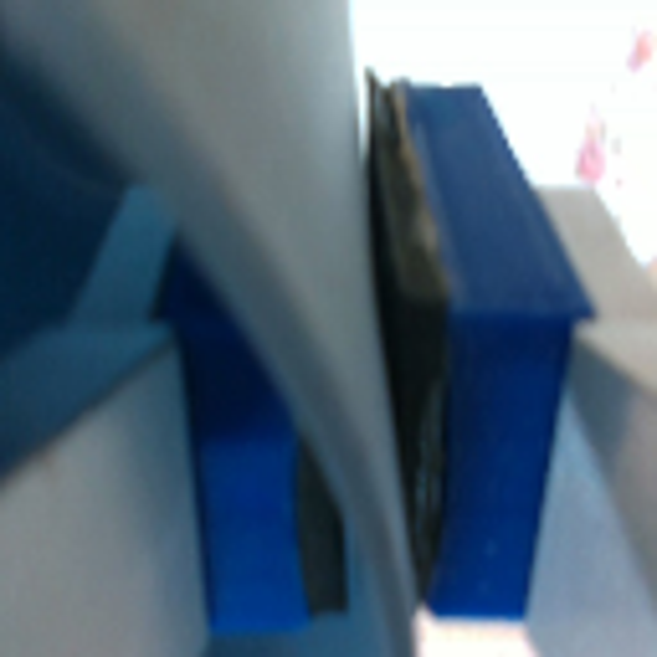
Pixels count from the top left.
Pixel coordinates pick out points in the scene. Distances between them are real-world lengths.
<question>Tell me how far it is between the spot at pixel [639, 213] and the spot at pixel [633, 187]. Roughly is fine. Say it as you would aloud.</question>
<answer>Eleven millimetres</answer>
<question>I'd like the distance from the camera to the spot at pixel [541, 156]. Roughly is fine. Say it as you would aloud.</question>
<answer>Three hundred thirty-five millimetres</answer>
<question>Distance of the spot at pixel [633, 187] from camera < 170 millimetres?</question>
<answer>No</answer>
<question>Check: the spot at pixel [526, 105] nearer than 600 millimetres to camera?</question>
<answer>Yes</answer>
